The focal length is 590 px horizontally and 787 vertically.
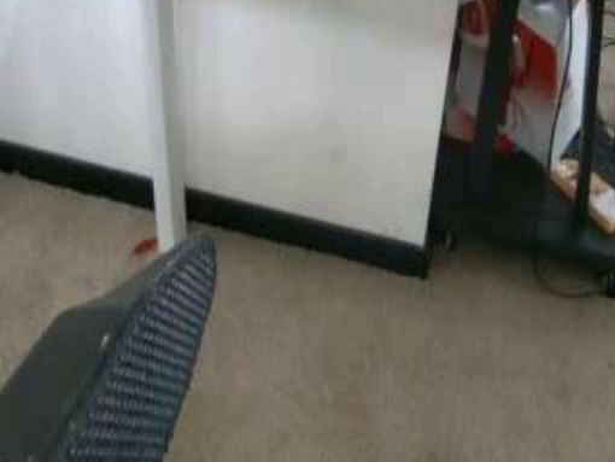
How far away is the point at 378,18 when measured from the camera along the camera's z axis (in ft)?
2.86

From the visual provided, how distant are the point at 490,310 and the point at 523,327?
60 millimetres

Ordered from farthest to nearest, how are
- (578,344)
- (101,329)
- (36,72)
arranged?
(36,72) → (578,344) → (101,329)

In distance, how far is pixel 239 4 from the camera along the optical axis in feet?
3.00

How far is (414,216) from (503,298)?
0.19 meters

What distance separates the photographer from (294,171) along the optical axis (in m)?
1.01

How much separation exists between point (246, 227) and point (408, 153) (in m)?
0.31

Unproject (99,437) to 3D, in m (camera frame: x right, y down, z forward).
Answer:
(-0.028, 0.021, 0.087)

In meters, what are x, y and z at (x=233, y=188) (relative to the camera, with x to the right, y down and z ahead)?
(-0.122, -0.055, 1.057)

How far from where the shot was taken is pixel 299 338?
3.007 feet

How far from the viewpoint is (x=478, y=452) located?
0.79 m

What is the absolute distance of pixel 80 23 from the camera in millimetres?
1000

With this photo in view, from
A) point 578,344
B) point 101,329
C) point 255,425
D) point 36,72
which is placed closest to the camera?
point 101,329

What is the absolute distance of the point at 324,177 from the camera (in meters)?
1.01

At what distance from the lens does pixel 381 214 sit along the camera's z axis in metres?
1.01

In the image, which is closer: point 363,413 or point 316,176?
point 363,413

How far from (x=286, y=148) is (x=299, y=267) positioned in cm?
15.2

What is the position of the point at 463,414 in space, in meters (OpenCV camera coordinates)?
(0.227, 0.199, 0.832)

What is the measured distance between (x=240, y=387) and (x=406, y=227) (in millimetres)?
348

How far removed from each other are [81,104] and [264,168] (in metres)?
0.32

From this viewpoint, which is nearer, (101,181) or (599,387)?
(599,387)

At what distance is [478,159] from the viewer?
40.98 inches

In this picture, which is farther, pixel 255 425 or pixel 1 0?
pixel 1 0
